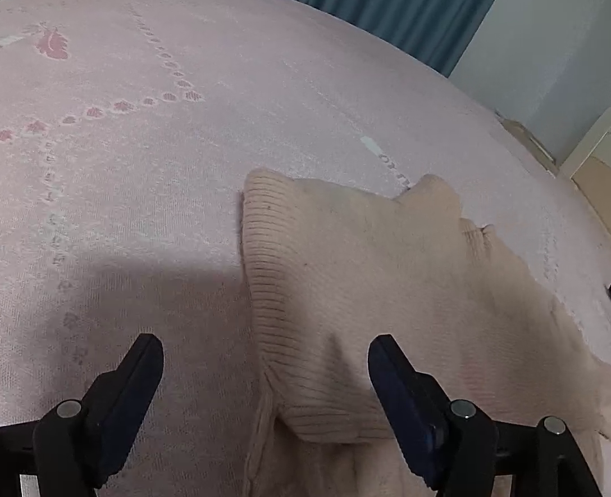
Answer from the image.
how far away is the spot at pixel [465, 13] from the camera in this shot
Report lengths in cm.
It's 148.7 cm away.
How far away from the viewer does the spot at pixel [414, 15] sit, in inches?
I'd say 61.0 in.
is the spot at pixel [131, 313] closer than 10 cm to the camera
No.
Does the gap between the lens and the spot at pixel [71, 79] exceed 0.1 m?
Yes.
